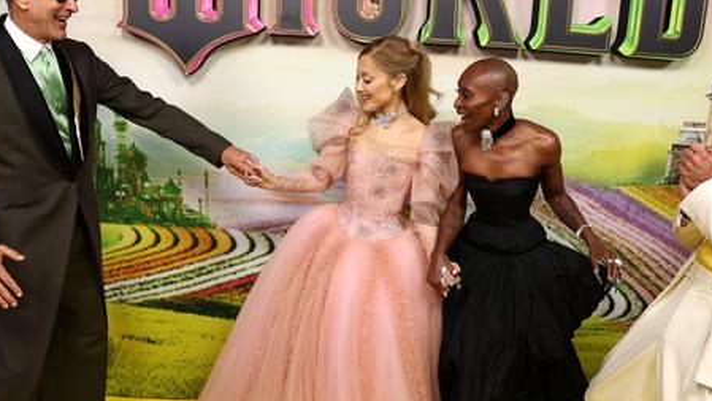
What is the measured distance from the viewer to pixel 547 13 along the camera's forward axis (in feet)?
12.1

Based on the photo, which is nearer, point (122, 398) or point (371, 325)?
point (371, 325)

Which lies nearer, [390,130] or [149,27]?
[390,130]

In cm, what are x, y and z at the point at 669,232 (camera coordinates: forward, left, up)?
(402, -183, -19)

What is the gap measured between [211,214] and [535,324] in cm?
185

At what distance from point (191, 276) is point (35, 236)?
1430mm

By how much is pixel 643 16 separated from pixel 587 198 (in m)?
1.02

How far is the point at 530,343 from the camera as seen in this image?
2946mm

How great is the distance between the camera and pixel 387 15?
364cm

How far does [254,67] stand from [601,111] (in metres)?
1.91

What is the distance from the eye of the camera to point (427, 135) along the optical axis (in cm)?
300

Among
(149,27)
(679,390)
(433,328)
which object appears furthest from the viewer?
(149,27)

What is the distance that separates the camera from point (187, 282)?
154 inches

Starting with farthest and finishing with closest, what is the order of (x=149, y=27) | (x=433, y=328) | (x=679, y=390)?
(x=149, y=27)
(x=433, y=328)
(x=679, y=390)

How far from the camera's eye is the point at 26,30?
251 cm

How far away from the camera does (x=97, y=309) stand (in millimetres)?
2882

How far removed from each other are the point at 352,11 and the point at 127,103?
130 cm

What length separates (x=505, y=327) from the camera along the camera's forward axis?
9.62 ft

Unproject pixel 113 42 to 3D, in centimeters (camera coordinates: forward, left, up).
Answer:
(365, 125, 82)

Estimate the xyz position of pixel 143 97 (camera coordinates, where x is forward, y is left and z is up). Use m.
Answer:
(2.97, 0.89, 0.43)

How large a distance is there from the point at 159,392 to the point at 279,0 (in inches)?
88.0

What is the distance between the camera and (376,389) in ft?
9.16
